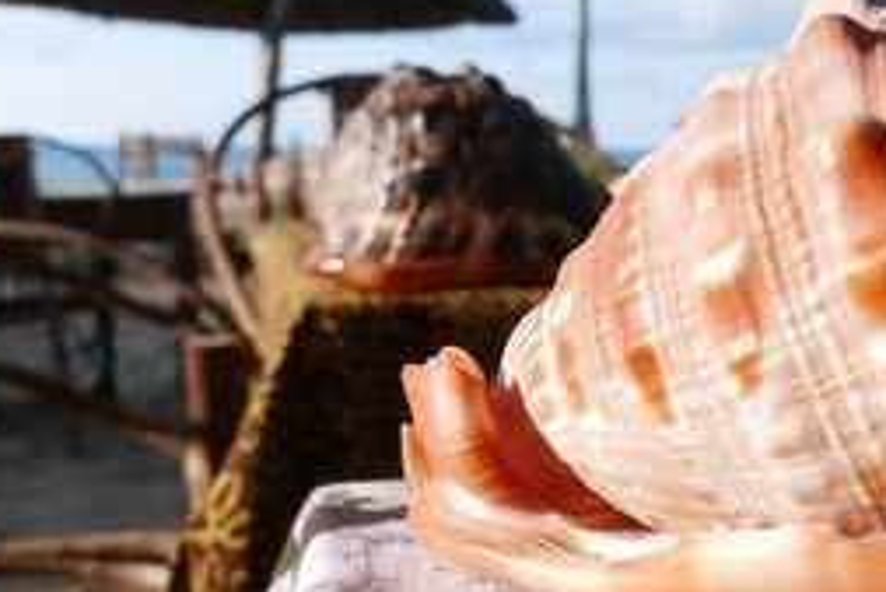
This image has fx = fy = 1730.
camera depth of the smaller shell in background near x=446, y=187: 97 centimeters
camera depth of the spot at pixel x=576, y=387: 60 centimeters
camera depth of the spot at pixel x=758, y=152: 58 centimeters
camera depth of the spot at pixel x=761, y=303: 57 centimeters
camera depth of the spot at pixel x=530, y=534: 60 centimeters
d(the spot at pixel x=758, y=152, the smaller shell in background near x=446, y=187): 41 centimeters
